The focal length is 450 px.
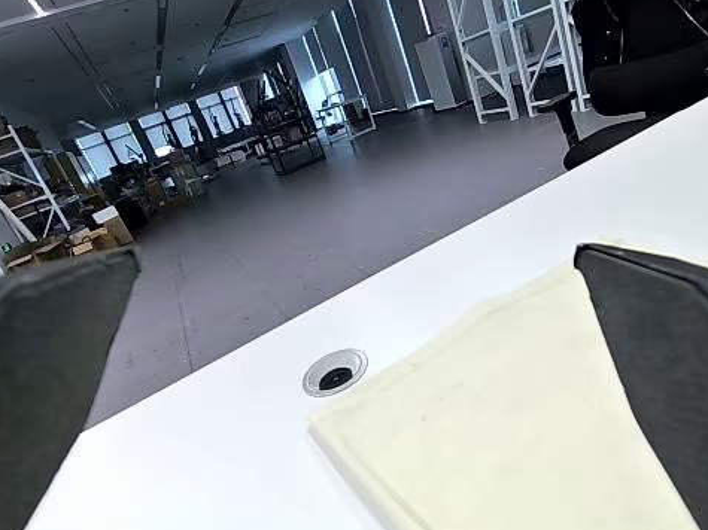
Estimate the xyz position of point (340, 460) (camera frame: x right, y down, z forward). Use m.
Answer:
(-0.009, 0.135, 0.318)

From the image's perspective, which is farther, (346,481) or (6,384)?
(346,481)

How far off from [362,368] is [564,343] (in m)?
0.170

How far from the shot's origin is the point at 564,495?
23.5 centimetres

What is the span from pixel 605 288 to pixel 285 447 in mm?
317

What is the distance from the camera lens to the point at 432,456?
291mm

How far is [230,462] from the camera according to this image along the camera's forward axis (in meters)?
0.362

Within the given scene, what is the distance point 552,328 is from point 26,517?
0.358m

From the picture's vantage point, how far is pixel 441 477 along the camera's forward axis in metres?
0.275

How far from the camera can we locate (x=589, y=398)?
283 mm

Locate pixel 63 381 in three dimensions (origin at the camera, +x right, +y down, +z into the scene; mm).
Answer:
(-46, 18, 76)

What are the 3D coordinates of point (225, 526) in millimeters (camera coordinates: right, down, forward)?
(-82, 169, 307)

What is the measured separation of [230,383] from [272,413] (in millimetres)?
86

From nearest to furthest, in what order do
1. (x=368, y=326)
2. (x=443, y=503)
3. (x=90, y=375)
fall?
1. (x=90, y=375)
2. (x=443, y=503)
3. (x=368, y=326)

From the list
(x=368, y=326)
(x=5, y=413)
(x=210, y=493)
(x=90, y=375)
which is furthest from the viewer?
(x=368, y=326)

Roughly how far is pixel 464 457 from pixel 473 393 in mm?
57

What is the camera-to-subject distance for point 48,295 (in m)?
0.072

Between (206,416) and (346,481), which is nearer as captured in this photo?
(346,481)

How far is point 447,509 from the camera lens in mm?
256

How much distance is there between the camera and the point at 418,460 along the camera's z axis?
293 millimetres

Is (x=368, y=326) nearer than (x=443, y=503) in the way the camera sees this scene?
No

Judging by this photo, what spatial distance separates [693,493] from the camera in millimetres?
61
